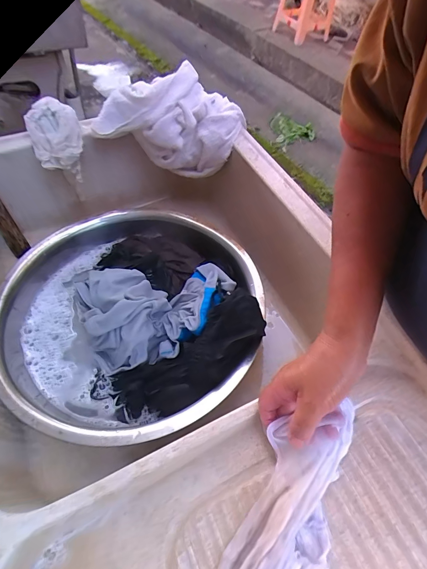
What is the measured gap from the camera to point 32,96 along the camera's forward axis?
1239 millimetres

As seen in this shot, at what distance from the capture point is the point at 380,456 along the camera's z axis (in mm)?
344

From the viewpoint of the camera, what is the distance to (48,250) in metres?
0.546

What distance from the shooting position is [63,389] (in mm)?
468

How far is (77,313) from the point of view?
21.20 inches

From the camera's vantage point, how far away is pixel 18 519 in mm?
311

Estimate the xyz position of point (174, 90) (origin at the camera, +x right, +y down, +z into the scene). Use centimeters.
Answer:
(-6.5, -32.4, 53.6)

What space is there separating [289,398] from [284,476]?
0.268ft

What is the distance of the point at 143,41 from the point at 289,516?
104.20 inches

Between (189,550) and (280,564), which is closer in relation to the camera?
(280,564)

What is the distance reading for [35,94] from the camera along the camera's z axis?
1.244 meters

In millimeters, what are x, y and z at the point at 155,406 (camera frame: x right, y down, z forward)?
(-83, 173, 456)

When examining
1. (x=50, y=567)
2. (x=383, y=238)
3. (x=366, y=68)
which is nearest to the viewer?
(x=366, y=68)

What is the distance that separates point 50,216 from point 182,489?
567 millimetres

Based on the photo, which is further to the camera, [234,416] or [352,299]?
[234,416]

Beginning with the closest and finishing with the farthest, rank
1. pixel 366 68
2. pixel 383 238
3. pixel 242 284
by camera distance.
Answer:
pixel 366 68, pixel 383 238, pixel 242 284

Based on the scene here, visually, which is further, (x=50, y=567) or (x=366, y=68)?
(x=50, y=567)

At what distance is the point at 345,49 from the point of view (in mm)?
2199

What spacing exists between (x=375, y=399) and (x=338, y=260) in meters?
0.180

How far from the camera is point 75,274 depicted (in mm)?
581

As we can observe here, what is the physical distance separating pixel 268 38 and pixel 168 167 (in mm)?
2219

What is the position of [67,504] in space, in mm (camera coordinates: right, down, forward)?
(-148, 224, 327)

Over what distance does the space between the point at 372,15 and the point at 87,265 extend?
1.730ft
